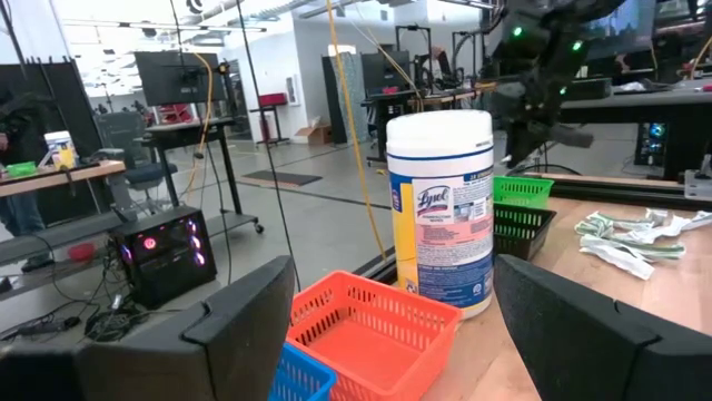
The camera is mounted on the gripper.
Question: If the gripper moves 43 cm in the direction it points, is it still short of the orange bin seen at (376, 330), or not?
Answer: No

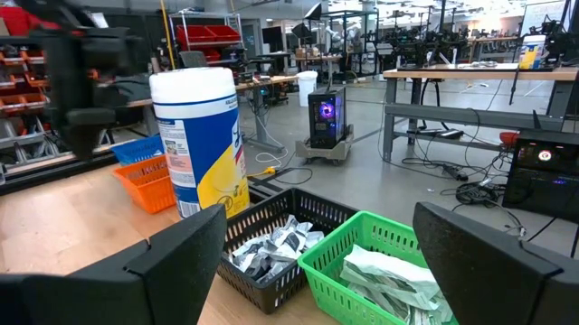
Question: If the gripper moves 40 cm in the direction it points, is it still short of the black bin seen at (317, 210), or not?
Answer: No

